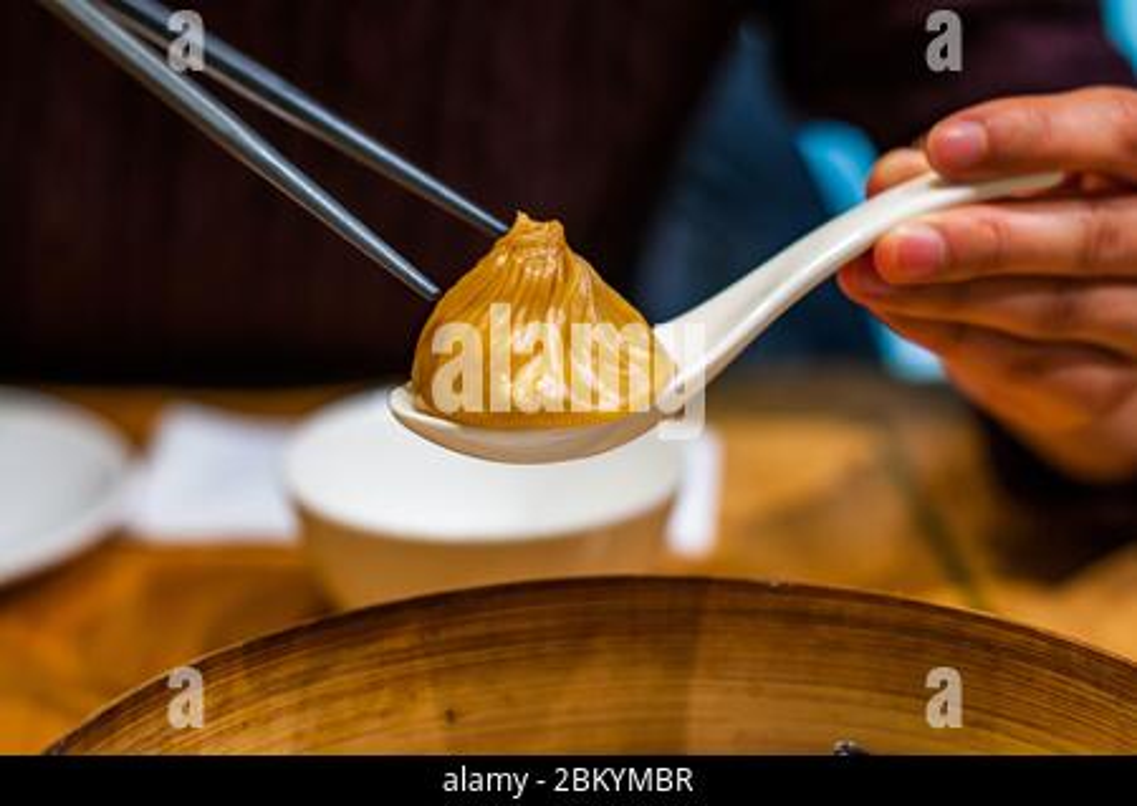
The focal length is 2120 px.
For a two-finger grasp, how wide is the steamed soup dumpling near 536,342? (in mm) approx. 46 mm
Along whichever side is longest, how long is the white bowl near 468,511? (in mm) approx. 99 mm
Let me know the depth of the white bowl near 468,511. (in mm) approx. 599 mm
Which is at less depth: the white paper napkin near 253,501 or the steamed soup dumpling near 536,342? the steamed soup dumpling
